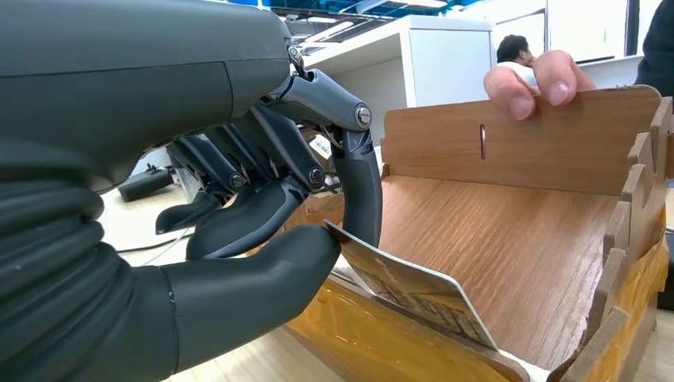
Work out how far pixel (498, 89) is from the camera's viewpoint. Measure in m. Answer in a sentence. Pixel (498, 89) sits 0.234m from the camera.
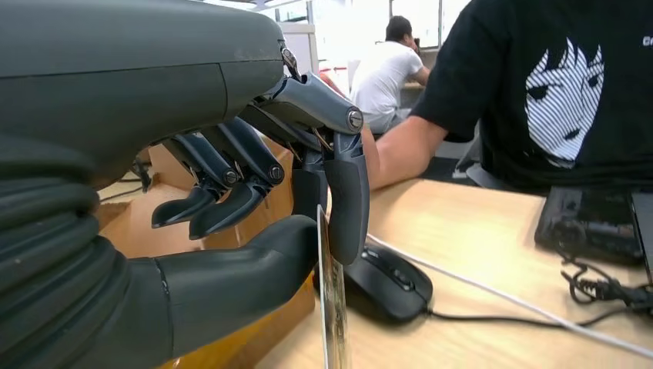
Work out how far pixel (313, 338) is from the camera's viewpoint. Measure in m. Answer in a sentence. Pixel (313, 338) sits 0.260m from the camera.
